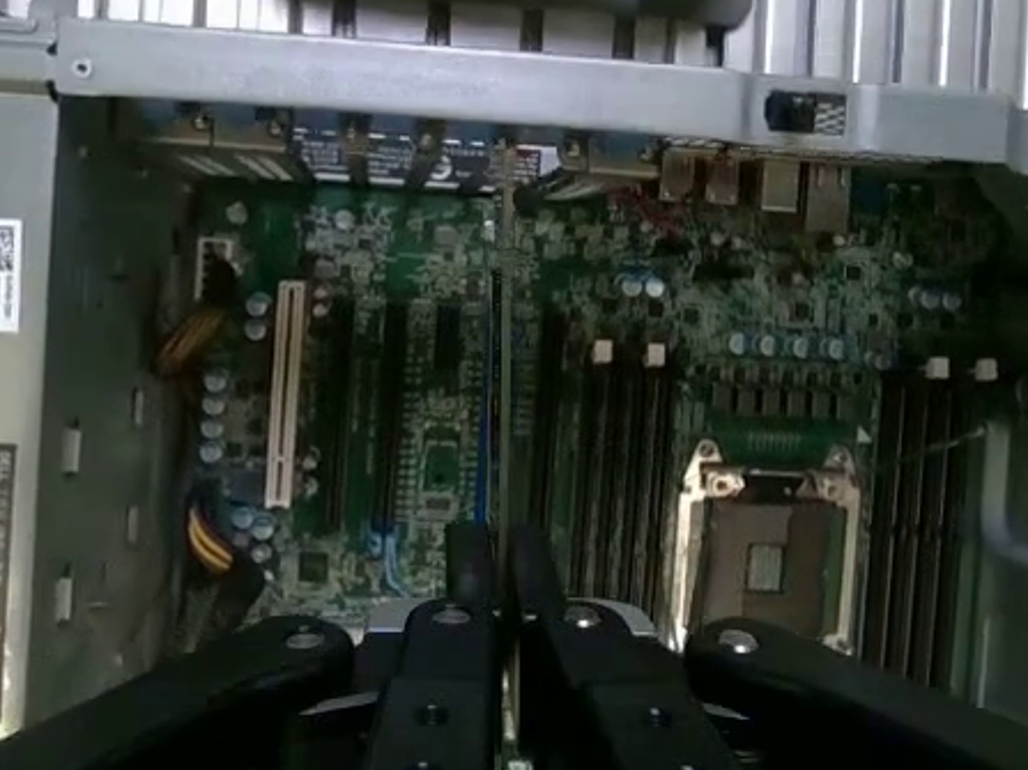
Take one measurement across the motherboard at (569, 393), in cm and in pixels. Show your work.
Actual span: about 27.8 cm
Edge pixels: (192, 381), (879, 404)
Span in pixels = sqrt((879 - 192)^2 + (404 - 381)^2) = 687 px
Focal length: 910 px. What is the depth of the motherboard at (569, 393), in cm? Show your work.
Distance from the camera = focal length * actual span / span in pixels = 910 * 27.8 / 687 = 36.8 cm
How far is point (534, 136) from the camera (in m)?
0.239
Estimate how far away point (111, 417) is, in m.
0.267
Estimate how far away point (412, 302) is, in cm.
35.9
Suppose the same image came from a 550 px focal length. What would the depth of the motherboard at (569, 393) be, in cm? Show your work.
Distance from the camera = focal length * actual span / span in pixels = 550 * 27.8 / 687 = 22.3 cm
